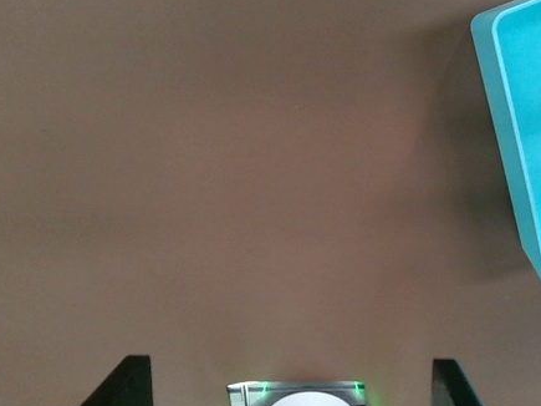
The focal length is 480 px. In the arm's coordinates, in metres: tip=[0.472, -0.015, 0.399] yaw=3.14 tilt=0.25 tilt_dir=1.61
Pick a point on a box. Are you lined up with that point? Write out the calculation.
Box: pixel (511, 150)
Spot straight below the gripper: (309, 117)
Error right in the picture ≈ 0.205 m
Error up in the picture ≈ -0.020 m
Picture right, in the arm's axes = (cos(yaw), sin(yaw)) = (cos(3.14), sin(3.14)) = (-1.000, 0.002)
Picture up, in the arm's axes = (-sin(yaw), cos(yaw)) = (-0.002, -1.000)
Move = error right · picture right + error up · picture up = 0.205 · (-1.000, 0.002) + (-0.020) · (-0.002, -1.000) = (-0.205, 0.020) m
Goal = tip + move = (0.472, -0.015) + (-0.205, 0.020) = (0.267, 0.005) m
Distance to move = √((-0.205)² + 0.020²) = 0.206 m
Lined up (within 0.02 m)? 0.206 ≥ 0.02, so no
